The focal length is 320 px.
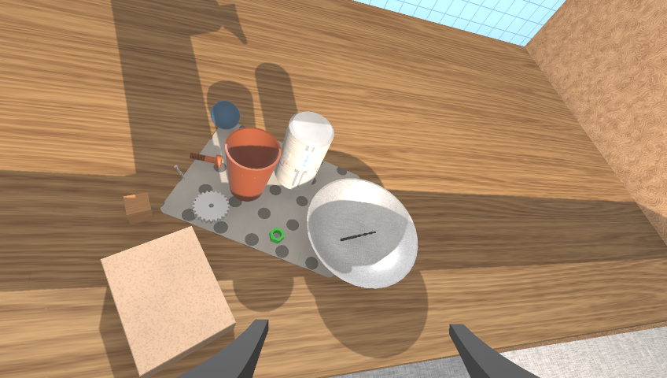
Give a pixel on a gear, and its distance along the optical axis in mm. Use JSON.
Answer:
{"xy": [208, 212], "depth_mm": 450}

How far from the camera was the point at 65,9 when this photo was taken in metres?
0.580

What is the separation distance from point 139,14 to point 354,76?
18.05 inches

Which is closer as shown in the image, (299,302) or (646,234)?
(299,302)

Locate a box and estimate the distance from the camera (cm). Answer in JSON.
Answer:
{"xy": [167, 300], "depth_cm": 34.9}

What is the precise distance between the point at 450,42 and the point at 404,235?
0.779m

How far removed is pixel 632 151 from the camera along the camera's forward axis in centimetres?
86.4

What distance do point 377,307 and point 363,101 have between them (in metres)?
0.442

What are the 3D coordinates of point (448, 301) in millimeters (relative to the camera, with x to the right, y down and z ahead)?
(185, 180, 510)

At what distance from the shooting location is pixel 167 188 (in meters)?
0.461

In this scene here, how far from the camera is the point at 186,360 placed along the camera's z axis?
0.361 m

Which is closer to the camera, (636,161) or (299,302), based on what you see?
(299,302)

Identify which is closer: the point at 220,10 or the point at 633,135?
the point at 220,10

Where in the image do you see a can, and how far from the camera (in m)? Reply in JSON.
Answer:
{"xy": [304, 150], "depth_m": 0.438}

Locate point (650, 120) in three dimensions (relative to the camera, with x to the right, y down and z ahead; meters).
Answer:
(0.829, -0.180, 0.832)

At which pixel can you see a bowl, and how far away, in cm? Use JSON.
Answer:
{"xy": [361, 216], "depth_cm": 53.4}

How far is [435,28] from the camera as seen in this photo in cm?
102.9

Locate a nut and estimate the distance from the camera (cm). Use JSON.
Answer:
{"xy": [274, 238], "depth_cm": 45.9}

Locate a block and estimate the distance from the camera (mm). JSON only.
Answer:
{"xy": [138, 208], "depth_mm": 406}

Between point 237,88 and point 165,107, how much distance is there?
135mm

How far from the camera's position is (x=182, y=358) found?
14.20 inches

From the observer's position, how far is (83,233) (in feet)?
1.300

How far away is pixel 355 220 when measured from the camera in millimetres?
528
